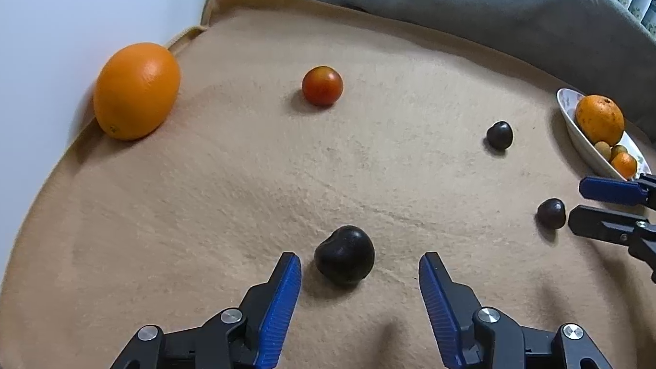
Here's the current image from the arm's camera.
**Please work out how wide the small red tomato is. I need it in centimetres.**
approx. 3.1cm

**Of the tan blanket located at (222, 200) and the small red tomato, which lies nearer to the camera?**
the tan blanket

